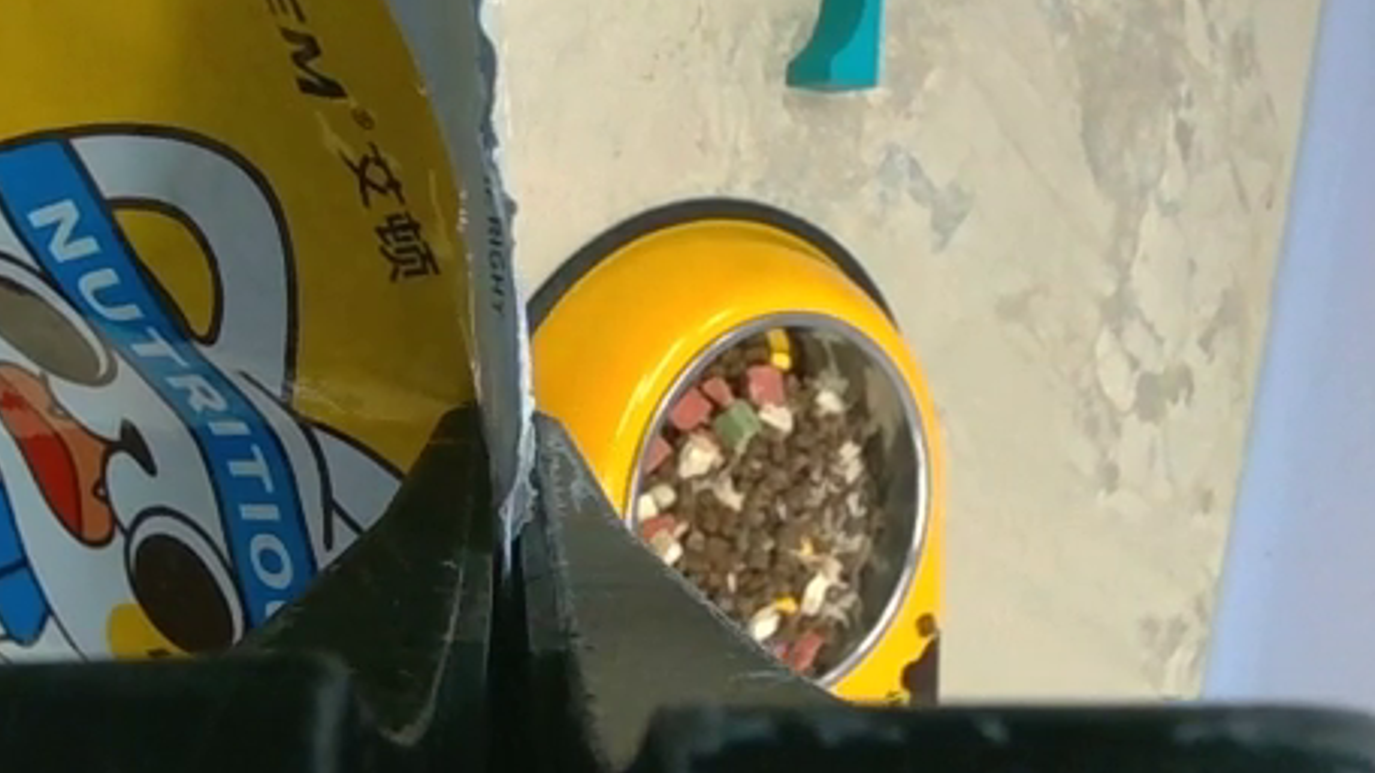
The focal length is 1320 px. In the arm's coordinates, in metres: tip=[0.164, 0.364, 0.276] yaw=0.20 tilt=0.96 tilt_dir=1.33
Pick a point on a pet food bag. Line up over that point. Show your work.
Pet food bag: at (110, 67)
Spot straight below the gripper: (35, 396)
Error right in the picture ≈ -0.039 m, after correcting for the viewing angle (in raw pixels, the point is right of the landing spot)
Error up in the picture ≈ 0.051 m
Picture right, in the arm's axes = (cos(yaw), sin(yaw)) = (cos(0.20), sin(0.20)) = (0.980, 0.199)
Picture up, in the arm's axes = (-sin(yaw), cos(yaw)) = (-0.199, 0.980)
Move = error right × picture right + error up × picture up = -0.039 × (0.980, 0.199) + 0.051 × (-0.199, 0.980) = (-0.048, 0.042) m
New position = tip + move = (0.164, 0.364) + (-0.048, 0.042) = (0.116, 0.406) m
Length of the move = √((-0.048)² + 0.042²) = 0.064 m
Lined up already (within 0.02 m)? 0.064 ≥ 0.02, so no
